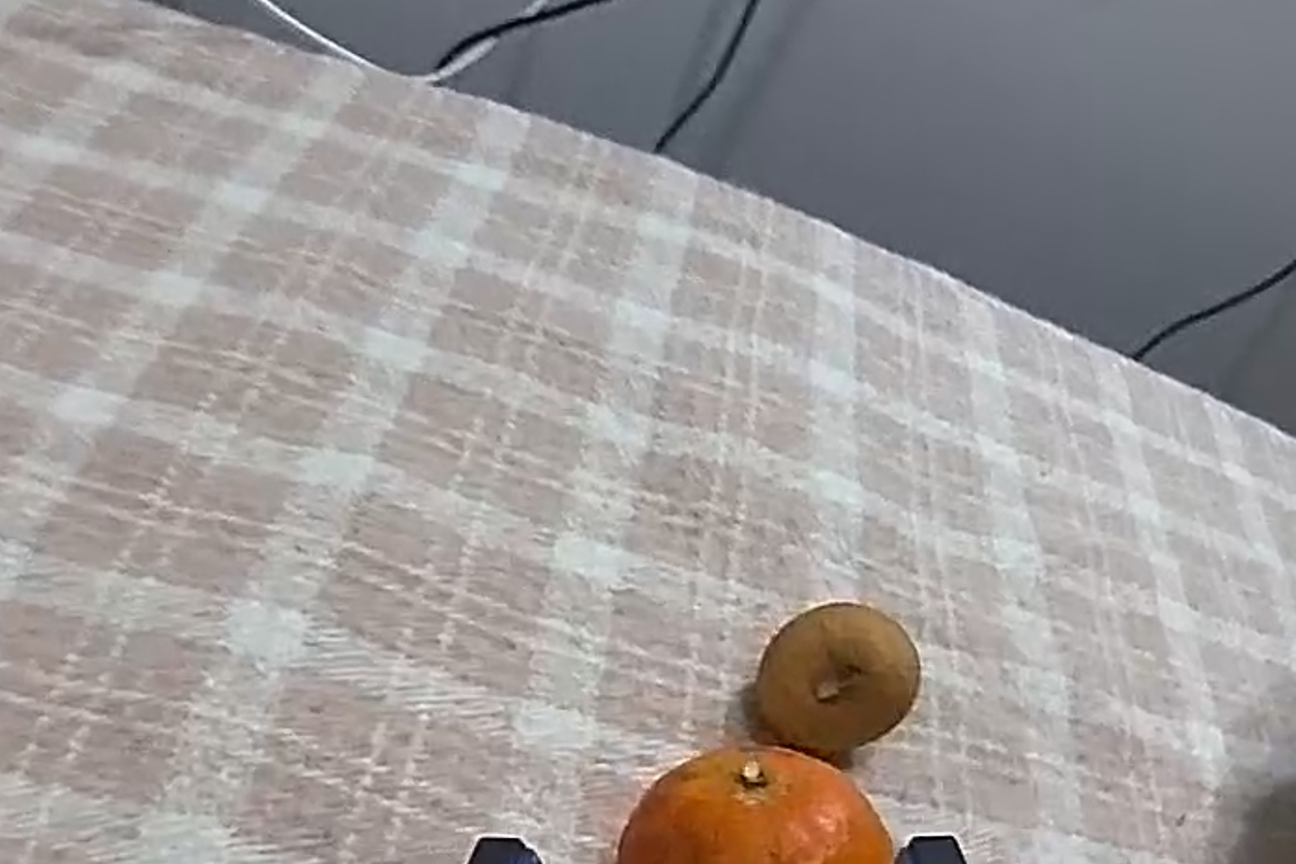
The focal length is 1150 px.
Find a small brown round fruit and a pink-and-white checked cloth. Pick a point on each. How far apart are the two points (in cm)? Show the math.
Small brown round fruit: at (843, 669), depth ≈ 18.8 cm
Pink-and-white checked cloth: at (17, 619), depth ≈ 15.0 cm
Gap across the image ≈ 12.7 cm
Depth gap = 18.8 - 15.0 = 3.8 cm
Total distance = sqrt(gap across the image^2 + depth gap^2) = sqrt(12.7^2 + 3.8^2) = 13.3 cm
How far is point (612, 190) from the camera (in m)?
0.29
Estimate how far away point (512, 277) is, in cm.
25.1
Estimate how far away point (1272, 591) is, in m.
0.30
